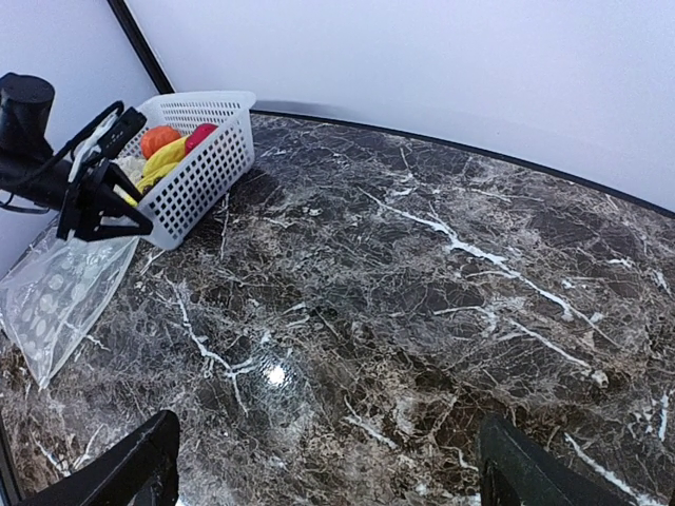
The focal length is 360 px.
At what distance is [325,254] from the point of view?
38.4 centimetres

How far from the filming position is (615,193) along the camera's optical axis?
0.327 m

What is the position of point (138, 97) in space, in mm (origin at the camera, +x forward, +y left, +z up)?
(821, 510, 421)

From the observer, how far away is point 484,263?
0.323m

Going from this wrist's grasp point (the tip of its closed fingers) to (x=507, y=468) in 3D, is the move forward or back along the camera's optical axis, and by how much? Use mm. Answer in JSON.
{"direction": "back", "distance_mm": 21}

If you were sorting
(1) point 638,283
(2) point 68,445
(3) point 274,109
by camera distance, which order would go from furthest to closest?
(3) point 274,109 > (2) point 68,445 > (1) point 638,283

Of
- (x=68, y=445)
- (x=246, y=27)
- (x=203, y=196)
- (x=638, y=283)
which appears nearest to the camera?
(x=638, y=283)

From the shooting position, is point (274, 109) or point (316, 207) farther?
point (274, 109)

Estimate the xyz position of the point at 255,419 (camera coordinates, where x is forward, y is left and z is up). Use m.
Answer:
(0.290, 0.063, -0.144)

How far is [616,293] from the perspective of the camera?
0.258 m

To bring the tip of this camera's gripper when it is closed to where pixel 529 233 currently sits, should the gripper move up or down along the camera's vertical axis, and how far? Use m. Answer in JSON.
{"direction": "up", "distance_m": 0.072}

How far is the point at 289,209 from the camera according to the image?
17.62 inches

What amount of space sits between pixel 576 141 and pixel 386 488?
41.0 cm

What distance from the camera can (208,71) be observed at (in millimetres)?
697

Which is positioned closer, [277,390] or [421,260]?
[277,390]

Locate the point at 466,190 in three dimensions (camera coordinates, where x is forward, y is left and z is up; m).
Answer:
(0.385, -0.157, 0.072)

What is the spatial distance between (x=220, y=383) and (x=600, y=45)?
50.2 centimetres

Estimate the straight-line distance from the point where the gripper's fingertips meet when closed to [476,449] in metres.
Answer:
0.195

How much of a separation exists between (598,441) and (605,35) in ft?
1.186

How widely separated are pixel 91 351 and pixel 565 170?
0.651m

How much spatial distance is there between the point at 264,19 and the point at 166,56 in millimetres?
410

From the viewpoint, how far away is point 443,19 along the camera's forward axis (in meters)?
0.339

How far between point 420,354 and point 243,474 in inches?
7.16

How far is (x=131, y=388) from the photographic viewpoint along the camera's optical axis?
1.121 feet

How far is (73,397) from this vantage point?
35.2 cm

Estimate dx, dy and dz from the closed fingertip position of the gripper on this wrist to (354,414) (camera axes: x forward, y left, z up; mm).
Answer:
(177, -21, -78)

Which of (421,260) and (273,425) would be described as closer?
(273,425)
